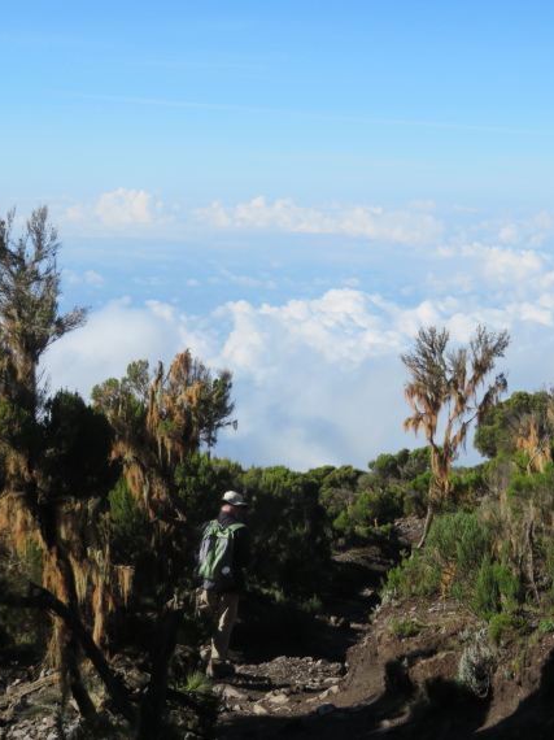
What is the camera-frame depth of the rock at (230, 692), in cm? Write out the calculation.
Edge pixels: (213, 685), (247, 698)
True size across the line of sight: about 36.8 cm
Apparent size = sqrt((247 - 213)^2 + (698 - 685)^2) = 36 px
Focal length: about 1010 px
Depth = focal length * true size / apparent size = 1010 * 36.8 / 36 = 1032.4 cm
